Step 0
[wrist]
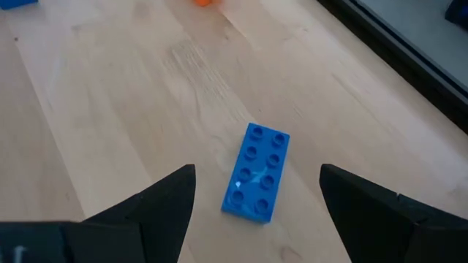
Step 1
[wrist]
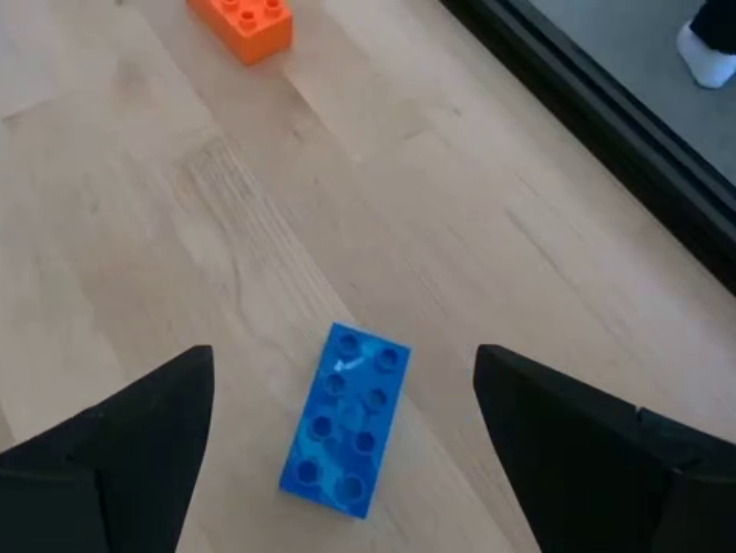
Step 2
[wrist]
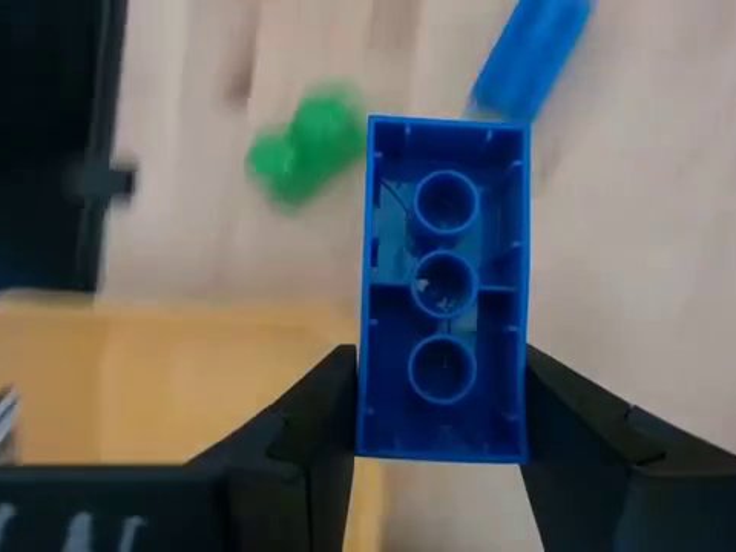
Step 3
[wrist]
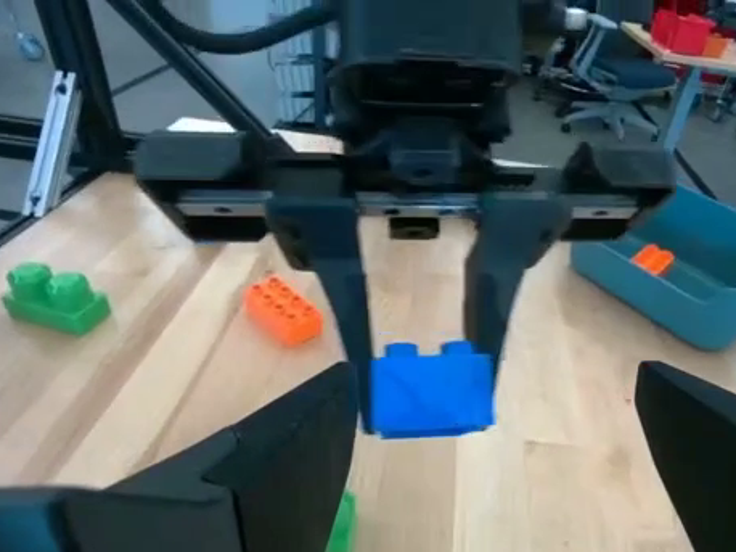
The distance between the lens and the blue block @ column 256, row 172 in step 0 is 157mm.
